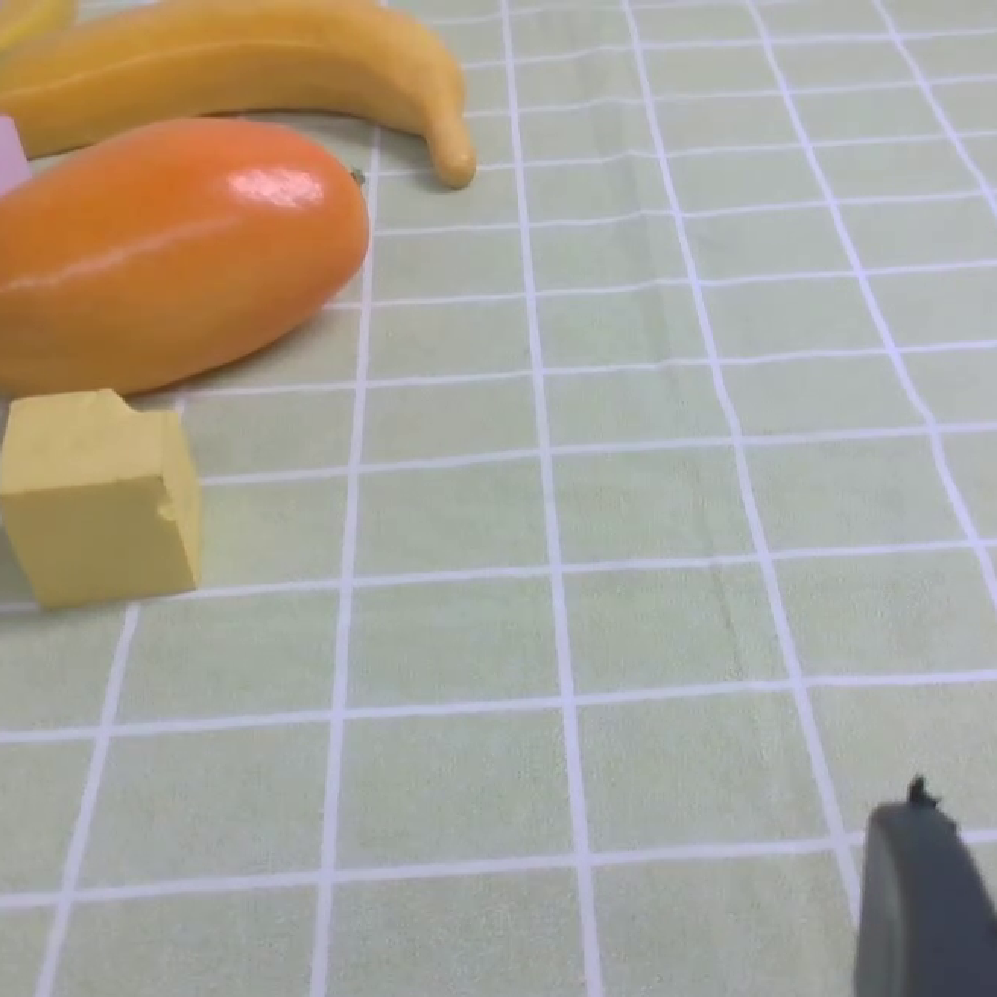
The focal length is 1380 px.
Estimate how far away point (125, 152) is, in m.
0.362
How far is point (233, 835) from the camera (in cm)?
26.7
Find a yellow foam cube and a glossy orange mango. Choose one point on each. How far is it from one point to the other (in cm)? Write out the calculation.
Yellow foam cube: at (99, 499), depth ~ 29.6 cm
Glossy orange mango: at (166, 253), depth ~ 35.0 cm
Difference in the image plane ~ 6.5 cm
Depth difference = 35.0 - 29.6 = 5.4 cm
Total distance = sqrt(difference in the image plane**2 + depth difference**2) = sqrt(6.5**2 + 5.4**2) = 8.5 cm
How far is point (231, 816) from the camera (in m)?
0.270
